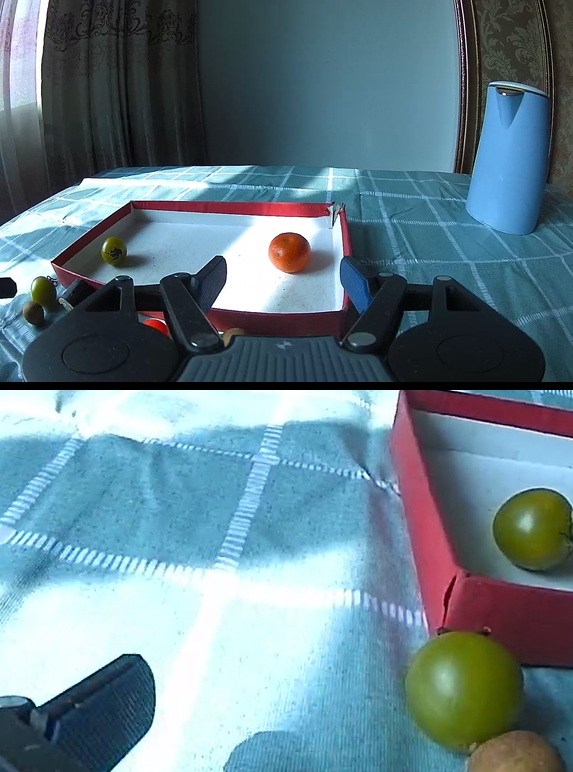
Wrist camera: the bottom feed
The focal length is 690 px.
(1) I'm trying to tell which is farther from the camera, the red tray at (527, 618) or the green tomato at (535, 528).
Solution: the green tomato
(2) For a two-finger grasp, how wide is the green tomato at (535, 528)?
Solution: 3.5 cm
(3) Compute the norm of the vector from the red tray at (527, 618) to the green tomato at (535, 528).
Solution: 6.6 cm
